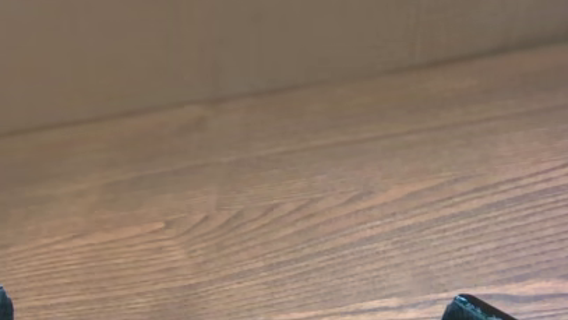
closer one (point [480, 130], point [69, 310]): Point [69, 310]
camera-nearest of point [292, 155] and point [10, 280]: Point [10, 280]
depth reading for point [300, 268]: 33.7cm
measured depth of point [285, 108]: 57.1cm
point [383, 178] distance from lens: 42.3cm
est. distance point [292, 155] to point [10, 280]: 28.2cm
